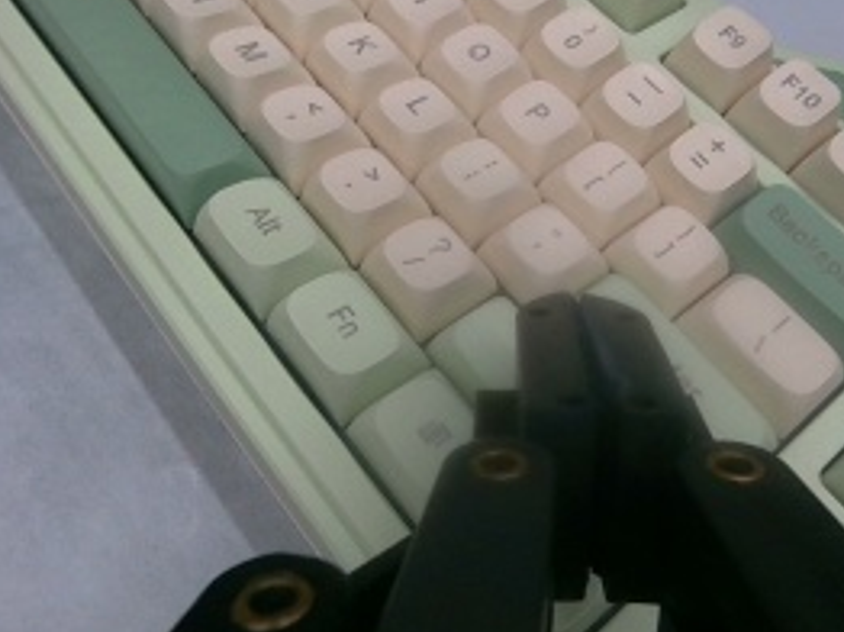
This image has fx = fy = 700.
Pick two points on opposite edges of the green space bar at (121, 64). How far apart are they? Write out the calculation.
Actual span ≈ 1.8 cm
Endpoints: (85, 92), (159, 35)
Span in the image = √((159 − 85)² + (92 − 35)²) = 93 px
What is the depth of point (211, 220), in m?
0.117
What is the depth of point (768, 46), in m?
0.147
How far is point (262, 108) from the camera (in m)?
0.127
